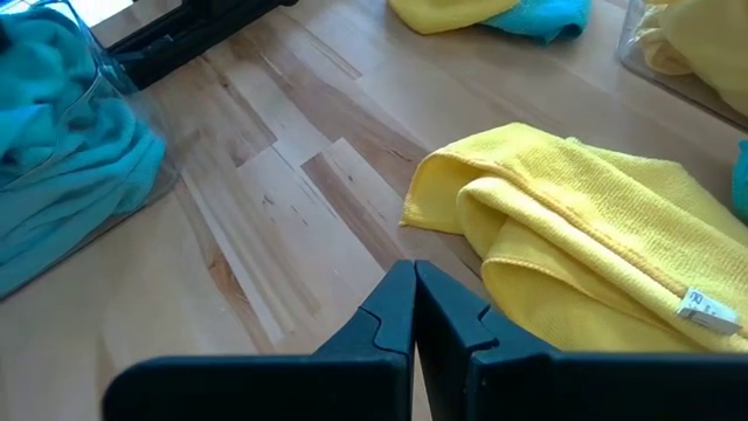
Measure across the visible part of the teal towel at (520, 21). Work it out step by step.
Physical size: about 8.2 cm
Edges: (484, 21), (586, 21)
Size in the image = 586 - 484 = 102 px
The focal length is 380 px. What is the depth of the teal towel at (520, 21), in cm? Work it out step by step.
Depth = focal length * physical size / size in the image = 380 * 8.2 / 102 = 30.5 cm
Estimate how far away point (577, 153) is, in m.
0.245
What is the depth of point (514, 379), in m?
0.045
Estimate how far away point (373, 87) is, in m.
0.347
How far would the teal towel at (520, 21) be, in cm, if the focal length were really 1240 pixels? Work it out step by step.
Depth = focal length * physical size / size in the image = 1240 * 8.2 / 102 = 99.7 cm
